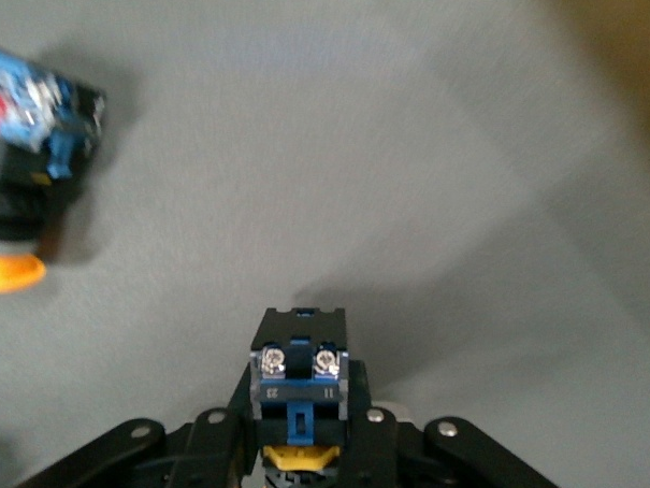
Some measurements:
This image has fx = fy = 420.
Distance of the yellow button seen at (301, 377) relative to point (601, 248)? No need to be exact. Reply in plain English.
The segment joining point (601, 248) and the yellow button seen at (301, 377) has a length of 13 cm.

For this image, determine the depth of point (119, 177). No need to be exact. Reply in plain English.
Point (119, 177) lies at roughly 16 cm from the camera.

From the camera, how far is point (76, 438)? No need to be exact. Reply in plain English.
Seen from the camera, point (76, 438) lies at a depth of 18 cm.

